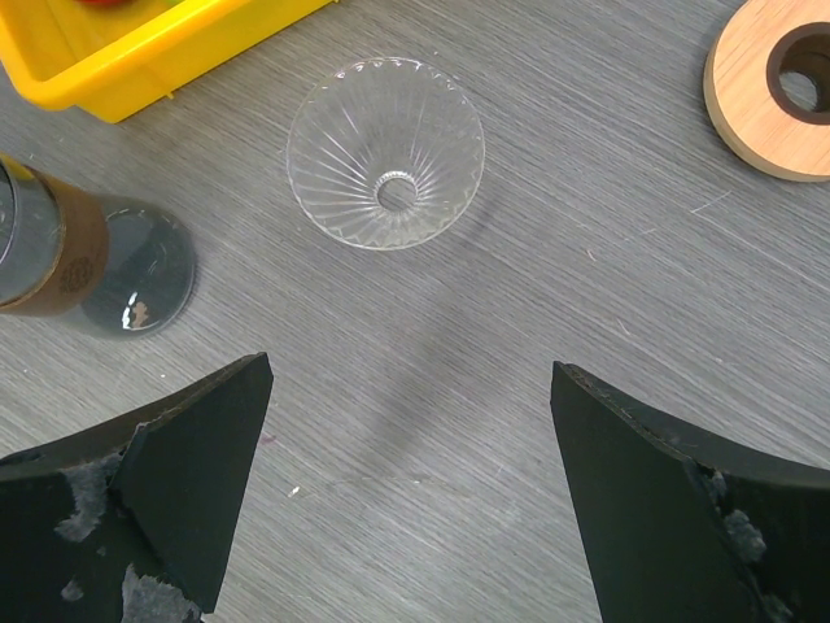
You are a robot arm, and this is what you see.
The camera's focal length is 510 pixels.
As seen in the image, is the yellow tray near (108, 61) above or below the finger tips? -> Above
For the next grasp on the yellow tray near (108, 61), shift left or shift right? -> Left
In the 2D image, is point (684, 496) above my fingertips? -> No
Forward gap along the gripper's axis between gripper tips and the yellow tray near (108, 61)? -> 19.7 cm
